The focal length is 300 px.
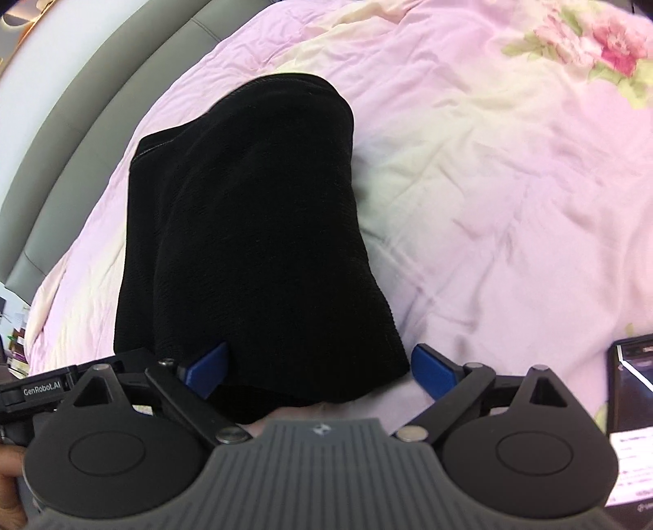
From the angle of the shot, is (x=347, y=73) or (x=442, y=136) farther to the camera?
(x=347, y=73)

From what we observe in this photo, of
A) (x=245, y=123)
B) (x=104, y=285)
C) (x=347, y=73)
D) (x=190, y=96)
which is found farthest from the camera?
(x=190, y=96)

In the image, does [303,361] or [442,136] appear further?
[442,136]

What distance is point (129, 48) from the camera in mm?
752

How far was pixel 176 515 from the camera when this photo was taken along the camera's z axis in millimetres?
32

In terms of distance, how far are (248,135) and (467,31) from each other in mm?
305

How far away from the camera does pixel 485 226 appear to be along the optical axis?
0.599 ft

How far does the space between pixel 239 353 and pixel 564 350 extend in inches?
7.01

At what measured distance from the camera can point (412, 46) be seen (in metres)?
0.287

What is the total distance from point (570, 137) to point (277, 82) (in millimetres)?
234

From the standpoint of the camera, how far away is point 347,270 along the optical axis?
0.523 ft

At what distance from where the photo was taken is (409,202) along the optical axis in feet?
0.734

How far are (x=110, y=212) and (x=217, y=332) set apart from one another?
0.749 meters

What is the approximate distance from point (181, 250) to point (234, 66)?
2.190 ft

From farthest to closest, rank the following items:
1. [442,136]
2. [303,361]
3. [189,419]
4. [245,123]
[442,136] > [245,123] > [303,361] > [189,419]

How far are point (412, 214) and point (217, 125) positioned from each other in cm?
16.0

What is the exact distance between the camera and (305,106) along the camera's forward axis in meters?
0.190

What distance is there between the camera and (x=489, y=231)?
180 millimetres

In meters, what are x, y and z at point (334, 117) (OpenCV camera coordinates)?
(0.006, -0.115, 0.201)

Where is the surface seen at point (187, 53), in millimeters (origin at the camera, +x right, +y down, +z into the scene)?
(-508, -811, 807)

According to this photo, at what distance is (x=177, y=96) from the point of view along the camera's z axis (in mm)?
659

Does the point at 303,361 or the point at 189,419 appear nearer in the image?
the point at 189,419

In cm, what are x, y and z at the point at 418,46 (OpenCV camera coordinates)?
(11.3, -28.0, 28.2)
